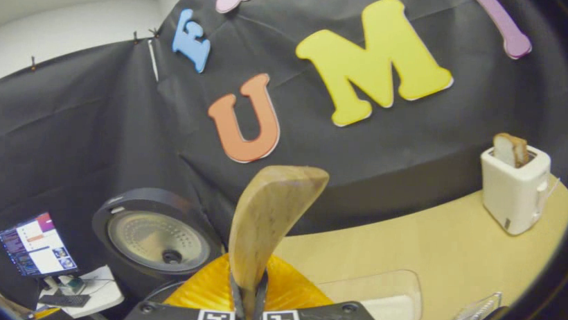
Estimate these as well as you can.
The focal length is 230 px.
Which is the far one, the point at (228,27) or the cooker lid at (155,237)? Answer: the point at (228,27)
